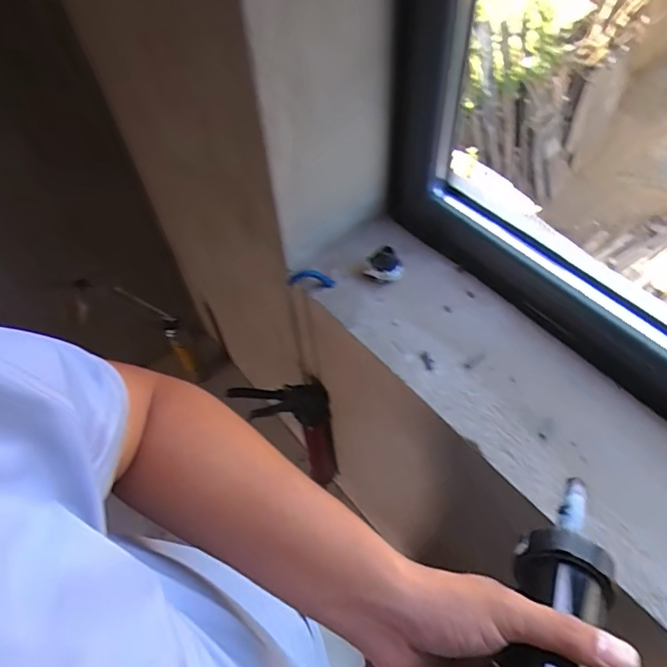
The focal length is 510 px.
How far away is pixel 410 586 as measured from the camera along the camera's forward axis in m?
0.31

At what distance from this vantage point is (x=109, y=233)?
136.6cm

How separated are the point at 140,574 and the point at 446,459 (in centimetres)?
86.0

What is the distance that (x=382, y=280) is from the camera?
0.82 meters

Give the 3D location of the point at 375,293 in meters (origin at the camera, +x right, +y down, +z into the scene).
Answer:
(0.069, -0.064, 0.828)

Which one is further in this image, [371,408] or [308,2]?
[371,408]

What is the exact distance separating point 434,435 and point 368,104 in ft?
2.00

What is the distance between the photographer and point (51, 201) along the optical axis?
126.6 centimetres

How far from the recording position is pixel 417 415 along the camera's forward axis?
0.99 m

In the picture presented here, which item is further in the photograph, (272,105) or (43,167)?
(43,167)

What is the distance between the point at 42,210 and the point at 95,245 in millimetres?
158

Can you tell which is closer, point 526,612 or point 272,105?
point 526,612

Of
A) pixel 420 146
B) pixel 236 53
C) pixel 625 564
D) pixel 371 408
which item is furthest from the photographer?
pixel 371 408

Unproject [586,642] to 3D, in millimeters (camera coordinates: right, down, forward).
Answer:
(140, 171, 283)

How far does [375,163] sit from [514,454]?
1.549 feet

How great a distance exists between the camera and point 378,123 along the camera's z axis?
0.75m

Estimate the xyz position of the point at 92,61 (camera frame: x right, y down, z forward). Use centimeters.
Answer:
(-39.2, -44.2, 83.0)

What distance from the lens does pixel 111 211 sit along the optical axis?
130.3cm

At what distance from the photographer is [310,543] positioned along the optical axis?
32.8cm

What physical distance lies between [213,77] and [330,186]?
226 millimetres

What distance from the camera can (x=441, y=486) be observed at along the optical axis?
1030 mm

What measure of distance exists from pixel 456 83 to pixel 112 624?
2.544 ft

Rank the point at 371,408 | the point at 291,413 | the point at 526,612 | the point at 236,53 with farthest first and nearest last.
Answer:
1. the point at 291,413
2. the point at 371,408
3. the point at 236,53
4. the point at 526,612
